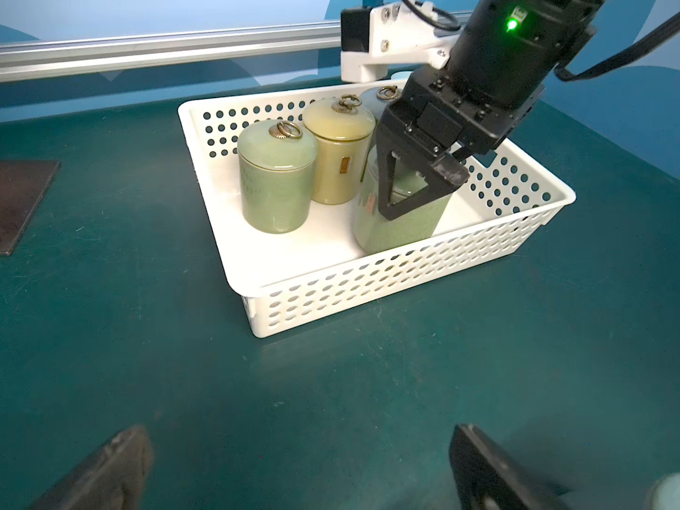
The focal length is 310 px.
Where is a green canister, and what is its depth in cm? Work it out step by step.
Pixel: (277, 149)
Opposite edges: (240, 176), (312, 176)
Span in pixels = 312 − 240 = 72 px
Real span ≈ 7.1 cm
Distance from the camera = focal length × real span ÷ span in pixels = 310 × 7.1 ÷ 72 = 30.6 cm
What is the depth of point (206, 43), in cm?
46.0
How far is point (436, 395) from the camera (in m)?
0.255
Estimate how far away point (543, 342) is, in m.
0.293
